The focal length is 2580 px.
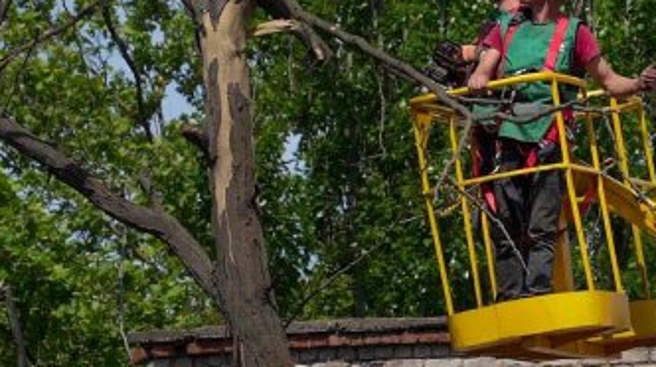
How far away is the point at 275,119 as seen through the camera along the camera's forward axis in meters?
31.2

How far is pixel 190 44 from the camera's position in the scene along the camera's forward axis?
1513 inches

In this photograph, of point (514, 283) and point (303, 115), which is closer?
point (514, 283)

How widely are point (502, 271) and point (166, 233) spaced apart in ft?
7.75

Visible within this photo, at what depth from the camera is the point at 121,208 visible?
10535 mm

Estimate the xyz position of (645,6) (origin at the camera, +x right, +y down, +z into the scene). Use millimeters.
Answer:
(3615, -2018, 29294)

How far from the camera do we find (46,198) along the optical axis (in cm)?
3581

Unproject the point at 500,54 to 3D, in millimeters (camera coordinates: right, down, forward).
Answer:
(815, -610, 12131)

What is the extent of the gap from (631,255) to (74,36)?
1715 centimetres

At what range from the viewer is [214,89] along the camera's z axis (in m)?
10.8

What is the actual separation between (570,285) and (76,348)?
21375 mm

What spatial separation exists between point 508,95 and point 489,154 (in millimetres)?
391

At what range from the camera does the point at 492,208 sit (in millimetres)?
12431

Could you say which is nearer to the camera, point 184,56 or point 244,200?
point 244,200

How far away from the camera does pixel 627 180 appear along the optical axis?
11.6 metres

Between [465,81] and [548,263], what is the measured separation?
952mm

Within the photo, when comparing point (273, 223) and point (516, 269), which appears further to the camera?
point (273, 223)

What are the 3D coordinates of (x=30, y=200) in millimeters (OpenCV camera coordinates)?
(-3980, 226, 34692)

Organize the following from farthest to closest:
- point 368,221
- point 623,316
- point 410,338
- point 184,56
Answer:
point 184,56 → point 368,221 → point 410,338 → point 623,316

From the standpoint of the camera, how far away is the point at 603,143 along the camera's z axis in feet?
99.4

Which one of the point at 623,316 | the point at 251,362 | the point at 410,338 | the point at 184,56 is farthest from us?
the point at 184,56

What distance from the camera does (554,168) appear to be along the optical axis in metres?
11.9

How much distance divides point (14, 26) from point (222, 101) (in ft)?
85.9
